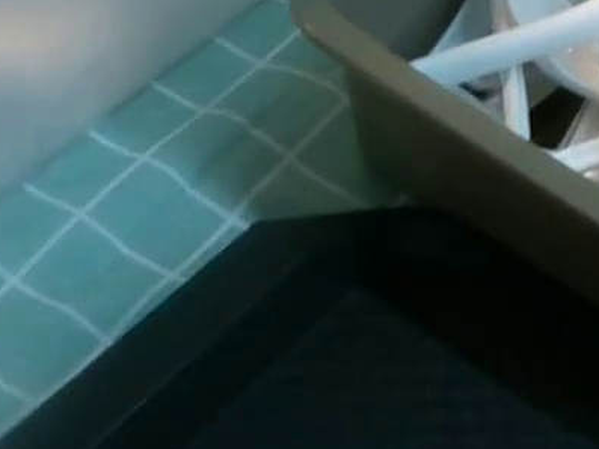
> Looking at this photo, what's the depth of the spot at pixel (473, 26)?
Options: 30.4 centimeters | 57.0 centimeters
57.0 centimeters
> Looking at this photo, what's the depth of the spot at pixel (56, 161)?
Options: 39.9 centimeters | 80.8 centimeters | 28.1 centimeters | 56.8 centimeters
56.8 centimeters
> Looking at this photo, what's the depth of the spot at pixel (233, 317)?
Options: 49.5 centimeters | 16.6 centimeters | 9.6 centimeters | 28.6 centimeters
49.5 centimeters
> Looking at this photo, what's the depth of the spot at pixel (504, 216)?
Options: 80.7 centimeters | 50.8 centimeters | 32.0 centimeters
50.8 centimeters
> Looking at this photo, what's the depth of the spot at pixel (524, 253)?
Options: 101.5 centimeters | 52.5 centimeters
52.5 centimeters
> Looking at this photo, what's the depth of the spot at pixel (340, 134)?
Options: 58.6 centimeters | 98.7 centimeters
58.6 centimeters
